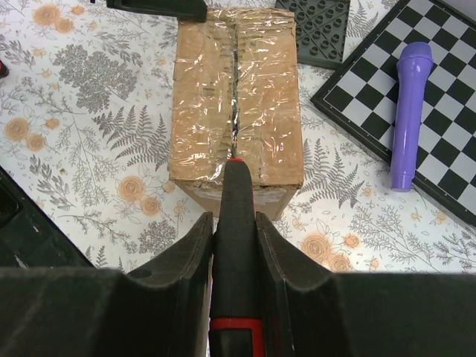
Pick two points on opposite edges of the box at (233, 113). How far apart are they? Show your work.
True span ≈ 10.4 cm
Opposite edges: (172, 113), (299, 113)
Apparent span = 299 − 172 = 127 px
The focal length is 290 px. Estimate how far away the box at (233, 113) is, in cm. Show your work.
Distance = focal length × true span ÷ apparent span = 290 × 10.4 ÷ 127 = 23.7 cm
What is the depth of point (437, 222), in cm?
43.9
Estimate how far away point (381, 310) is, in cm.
3.1
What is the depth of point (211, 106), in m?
0.242
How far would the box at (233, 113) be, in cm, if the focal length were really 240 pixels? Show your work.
Distance = focal length × true span ÷ apparent span = 240 × 10.4 ÷ 127 = 19.7 cm
